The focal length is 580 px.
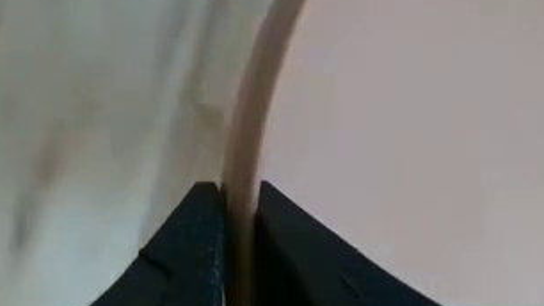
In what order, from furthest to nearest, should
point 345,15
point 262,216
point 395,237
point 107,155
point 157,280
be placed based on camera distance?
point 107,155 → point 395,237 → point 345,15 → point 262,216 → point 157,280

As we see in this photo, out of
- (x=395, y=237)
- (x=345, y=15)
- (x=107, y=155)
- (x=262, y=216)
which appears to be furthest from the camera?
(x=107, y=155)

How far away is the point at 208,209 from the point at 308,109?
3.9 cm

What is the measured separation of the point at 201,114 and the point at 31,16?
0.292 ft

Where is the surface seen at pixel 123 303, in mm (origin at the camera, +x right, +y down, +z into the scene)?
(-16, 16, 62)

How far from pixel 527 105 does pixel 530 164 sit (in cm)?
1.7

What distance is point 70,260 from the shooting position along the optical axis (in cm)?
25.3

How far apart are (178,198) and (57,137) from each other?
61mm

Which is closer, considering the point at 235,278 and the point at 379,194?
the point at 235,278

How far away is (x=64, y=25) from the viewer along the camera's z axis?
0.803 ft

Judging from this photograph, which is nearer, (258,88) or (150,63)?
(258,88)

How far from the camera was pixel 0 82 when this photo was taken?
0.784 feet

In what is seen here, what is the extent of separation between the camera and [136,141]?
0.845ft

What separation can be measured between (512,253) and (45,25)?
0.20 m

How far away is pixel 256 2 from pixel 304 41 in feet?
0.53

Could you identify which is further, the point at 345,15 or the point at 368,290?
the point at 345,15

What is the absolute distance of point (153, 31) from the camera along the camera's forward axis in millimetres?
256

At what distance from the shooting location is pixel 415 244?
15.1cm

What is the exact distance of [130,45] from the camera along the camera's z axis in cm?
25.4

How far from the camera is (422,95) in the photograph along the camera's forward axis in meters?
0.14

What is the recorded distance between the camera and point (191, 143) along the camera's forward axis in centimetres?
26.5

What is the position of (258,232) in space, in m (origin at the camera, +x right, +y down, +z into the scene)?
(-0.002, 0.012, 0.088)

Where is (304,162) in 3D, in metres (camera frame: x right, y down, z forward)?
(0.006, 0.002, 0.122)
